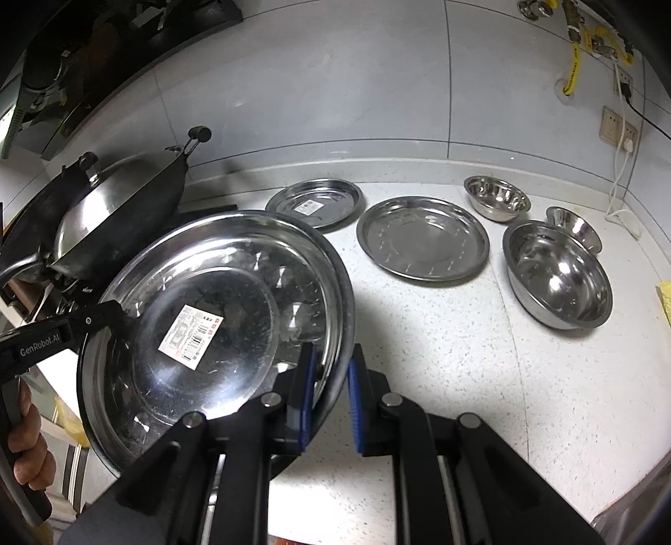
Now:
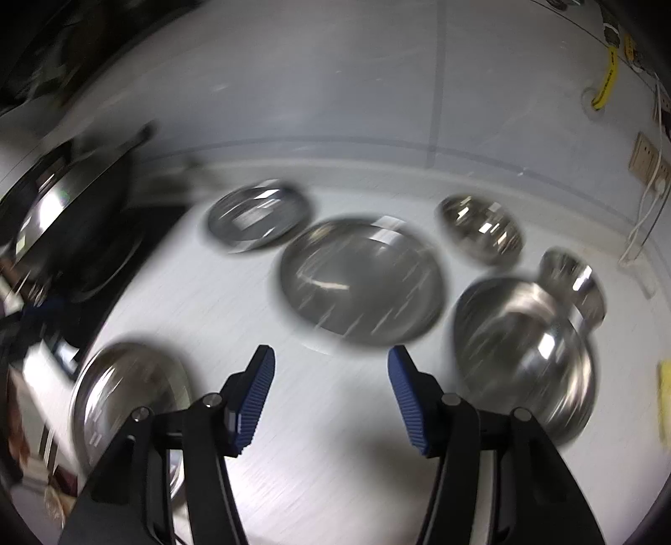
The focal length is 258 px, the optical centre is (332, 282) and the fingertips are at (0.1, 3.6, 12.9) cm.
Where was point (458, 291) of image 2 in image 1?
[494, 242]
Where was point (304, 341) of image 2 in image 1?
[399, 284]
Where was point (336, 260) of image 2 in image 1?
[402, 229]
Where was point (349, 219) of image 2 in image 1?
[400, 200]
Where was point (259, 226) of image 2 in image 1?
[322, 212]
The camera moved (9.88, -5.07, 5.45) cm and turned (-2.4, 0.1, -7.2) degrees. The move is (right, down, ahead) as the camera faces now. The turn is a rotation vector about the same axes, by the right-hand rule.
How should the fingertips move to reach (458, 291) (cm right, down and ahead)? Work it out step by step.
Same point in image 1: (494, 242)
Lens distortion: too large to triangulate
Depth ≈ 25.6 cm
Right of the camera ≈ 13.7 cm
Down from the camera ≈ 1.0 cm
From the fingertips = (right, down, depth) - fingertips = (13.7, 1.0, 25.6) - (0.1, 3.6, 12.9) = (13.6, -2.6, 12.7) cm
Is that point where the fingertips would close? no
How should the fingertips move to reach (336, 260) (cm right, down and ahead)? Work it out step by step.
Same point in image 1: (402, 229)
Lens distortion: small
Without the rotation = (402, 229) rotated by (2.4, -0.1, 7.2) degrees = (409, 227)
Parallax in x = 409 - 336 = 73 px
Pixels from centre = 409 - 332 = 77 px
Depth = (focal length × move right - pixels from centre × move ahead) / parallax = (258 × 9.88 - 77 × 5.45) / 73 = (2549.04 - 419.65) / 73 = 2129.39 / 73 = 29.2 cm
Right of the camera = (x - centre x) × depth / focal length = (336 - 332) × 29.2 / 258 = 0.5 cm
Down from the camera = (y - centre y) × depth / focal length = (260 - 282) × 29.2 / 258 = -2.5 cm
From the fingertips = (right, down, depth) - fingertips = (0.5, -2.5, 29.2) - (0.1, 3.6, 12.9) = (0.4, -6.1, 16.3) cm
Is that point where the fingertips would close? no
